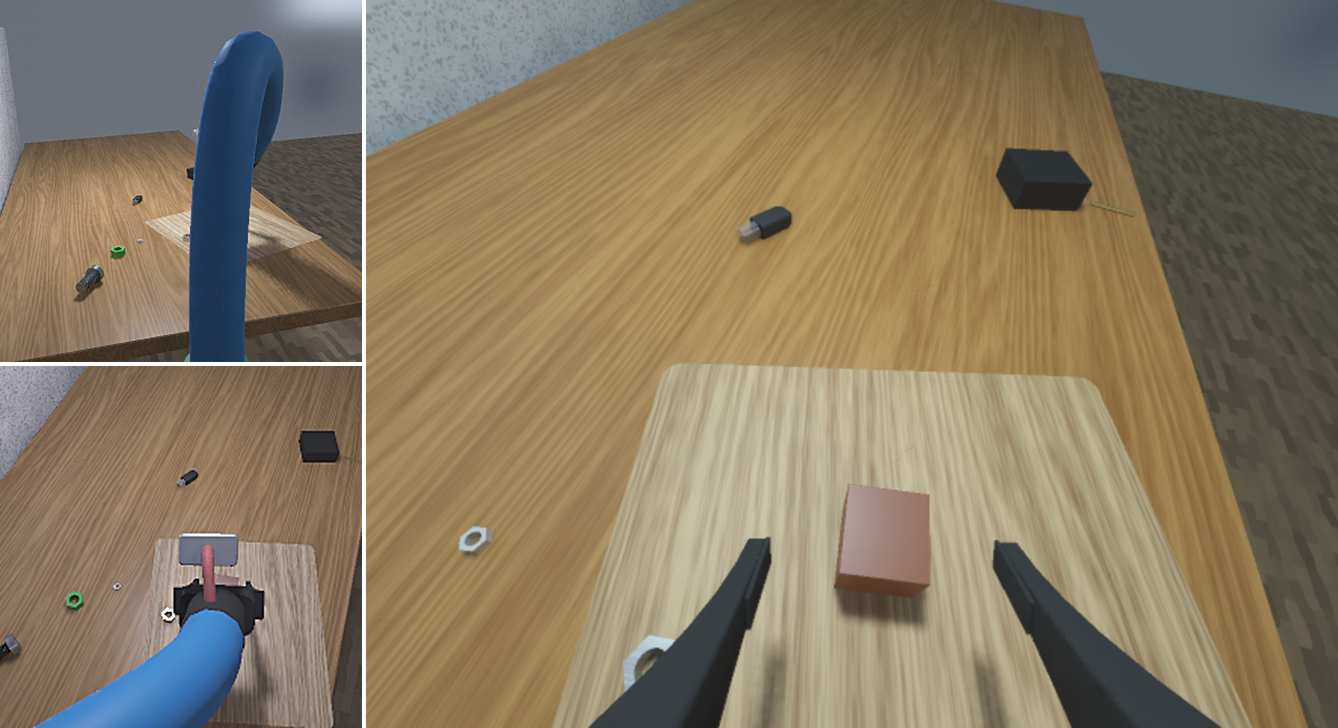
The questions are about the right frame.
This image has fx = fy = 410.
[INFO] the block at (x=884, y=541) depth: 16.6 cm
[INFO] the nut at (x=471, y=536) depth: 18.3 cm
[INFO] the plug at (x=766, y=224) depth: 32.1 cm
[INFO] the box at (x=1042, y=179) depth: 37.1 cm
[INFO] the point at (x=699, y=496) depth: 20.5 cm
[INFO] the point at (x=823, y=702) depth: 16.2 cm
